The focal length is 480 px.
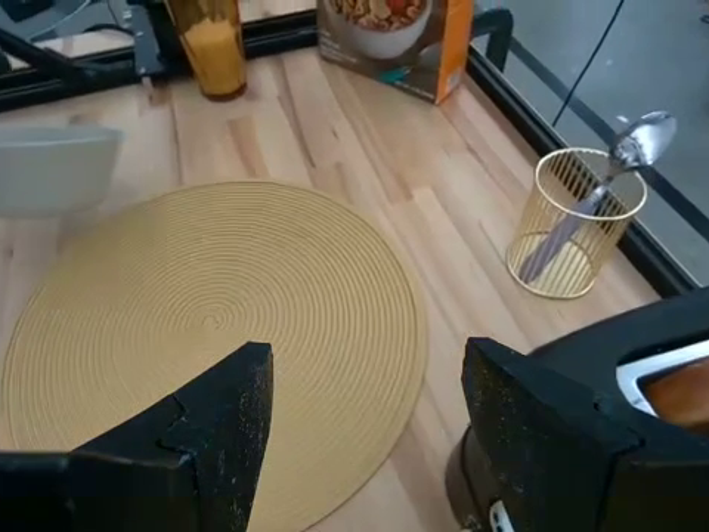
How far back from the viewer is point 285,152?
0.56m

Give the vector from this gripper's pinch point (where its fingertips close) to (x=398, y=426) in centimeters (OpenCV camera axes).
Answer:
(2.8, 10.2, 25.4)

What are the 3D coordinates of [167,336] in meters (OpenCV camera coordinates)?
(-0.164, 0.061, 0.411)

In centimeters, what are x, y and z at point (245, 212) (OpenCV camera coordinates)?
(-11.5, -5.7, 50.2)

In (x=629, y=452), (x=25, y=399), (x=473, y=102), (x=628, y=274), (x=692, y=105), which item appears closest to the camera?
(x=629, y=452)

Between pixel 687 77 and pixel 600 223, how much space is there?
2386 millimetres

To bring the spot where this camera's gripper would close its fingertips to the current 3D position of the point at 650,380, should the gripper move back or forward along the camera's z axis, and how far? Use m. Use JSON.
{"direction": "forward", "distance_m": 0.110}

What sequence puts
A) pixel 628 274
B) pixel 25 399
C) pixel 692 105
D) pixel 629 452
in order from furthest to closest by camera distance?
1. pixel 692 105
2. pixel 628 274
3. pixel 25 399
4. pixel 629 452

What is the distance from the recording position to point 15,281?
45.3cm

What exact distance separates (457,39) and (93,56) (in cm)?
51.1

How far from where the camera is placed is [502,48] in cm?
70.1

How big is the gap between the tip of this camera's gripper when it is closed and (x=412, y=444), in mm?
276

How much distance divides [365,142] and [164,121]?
0.865ft

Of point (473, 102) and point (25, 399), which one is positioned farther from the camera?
point (473, 102)

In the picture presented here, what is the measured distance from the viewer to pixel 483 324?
1.381 feet

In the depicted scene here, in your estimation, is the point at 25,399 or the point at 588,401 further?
the point at 25,399

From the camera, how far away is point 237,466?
7.6cm

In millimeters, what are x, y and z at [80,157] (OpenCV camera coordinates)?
(-226, -90, 380)

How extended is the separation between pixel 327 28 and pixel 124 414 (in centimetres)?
53.0

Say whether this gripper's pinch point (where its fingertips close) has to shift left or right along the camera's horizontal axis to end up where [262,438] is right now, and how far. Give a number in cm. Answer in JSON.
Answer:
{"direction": "left", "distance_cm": 2.3}

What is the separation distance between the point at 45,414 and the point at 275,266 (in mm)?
229

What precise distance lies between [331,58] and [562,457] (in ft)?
2.23

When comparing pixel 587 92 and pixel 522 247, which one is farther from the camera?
pixel 587 92

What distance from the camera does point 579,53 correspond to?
7.835 feet

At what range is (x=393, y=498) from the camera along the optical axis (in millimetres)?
335

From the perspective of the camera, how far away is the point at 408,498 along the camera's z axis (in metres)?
0.34

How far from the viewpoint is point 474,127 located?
58.5 cm
